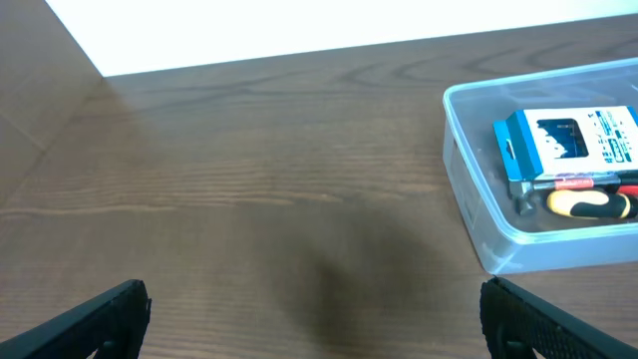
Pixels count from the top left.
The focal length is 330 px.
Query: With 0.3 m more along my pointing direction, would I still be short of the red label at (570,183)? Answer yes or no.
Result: No
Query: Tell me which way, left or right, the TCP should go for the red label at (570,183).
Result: right
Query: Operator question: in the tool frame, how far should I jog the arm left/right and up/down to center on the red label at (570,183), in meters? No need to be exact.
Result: right: 0.26 and down: 0.08
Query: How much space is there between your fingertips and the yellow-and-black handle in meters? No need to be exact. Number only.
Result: 0.33
